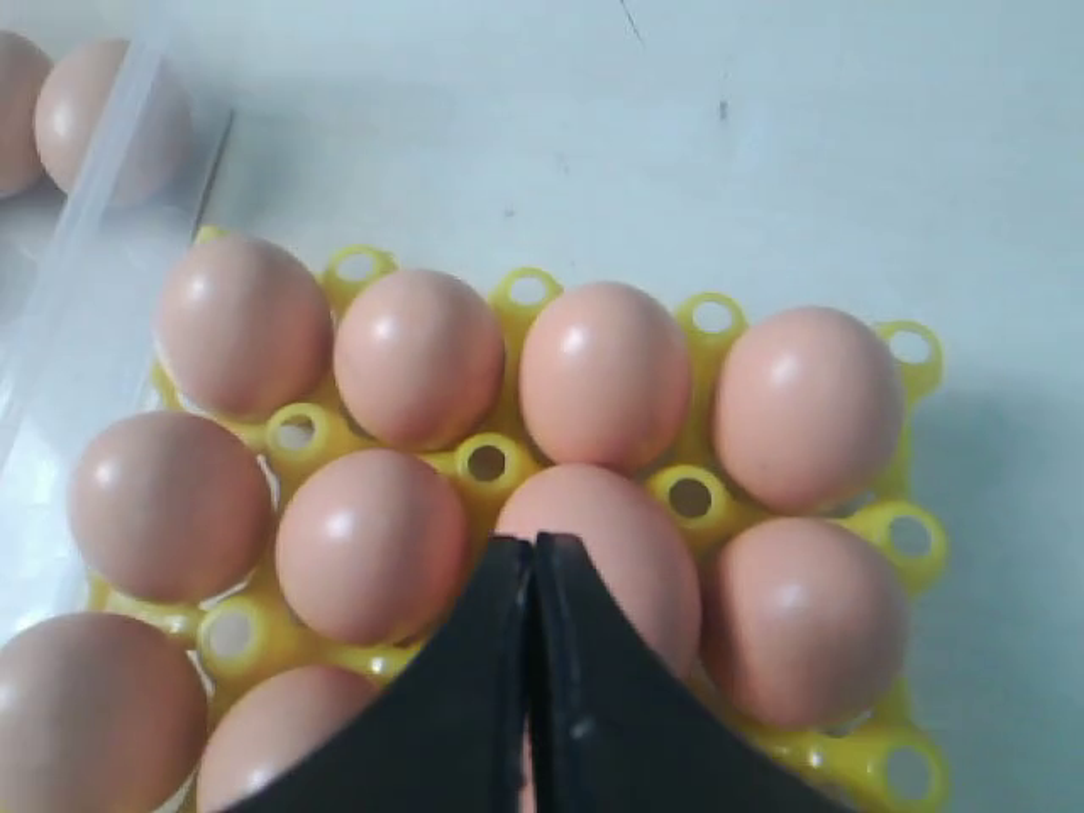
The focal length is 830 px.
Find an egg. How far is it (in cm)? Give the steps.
Pixel: (166, 492)
Edges: (170, 412), (170, 602)
Apparent size = 602 − 412 = 190 px
Real size ≈ 4.1 cm
Depth = focal length × real size ÷ apparent size = 830 × 4.1 ÷ 190 = 17.9 cm
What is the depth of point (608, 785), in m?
0.062
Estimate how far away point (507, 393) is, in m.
0.206
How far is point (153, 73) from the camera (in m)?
0.244
